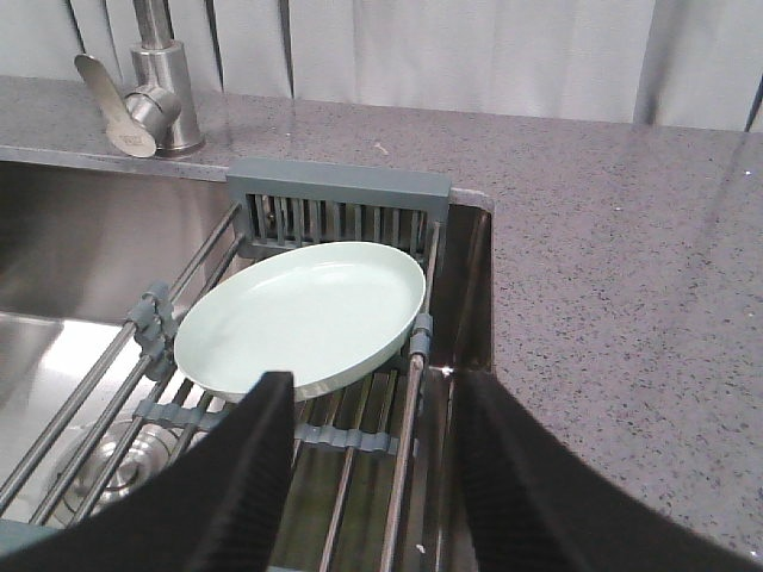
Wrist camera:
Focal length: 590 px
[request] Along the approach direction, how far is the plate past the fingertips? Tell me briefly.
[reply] About 303 millimetres, forward only.
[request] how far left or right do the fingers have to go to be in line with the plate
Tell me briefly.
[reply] Something like 42 millimetres to the left.
